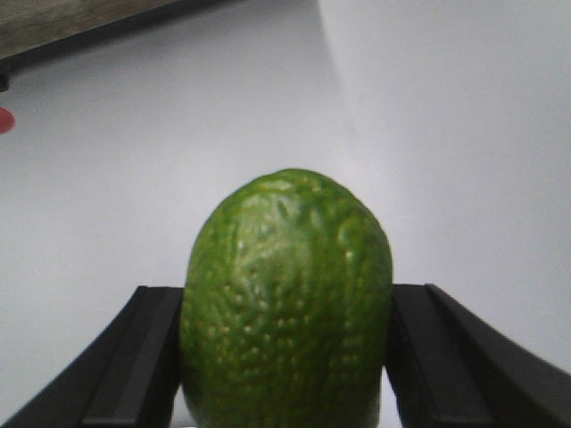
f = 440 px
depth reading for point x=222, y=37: 1335 millimeters
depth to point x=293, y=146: 1181 millimeters
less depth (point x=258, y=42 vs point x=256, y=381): point x=256, y=381
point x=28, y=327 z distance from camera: 1150 millimeters
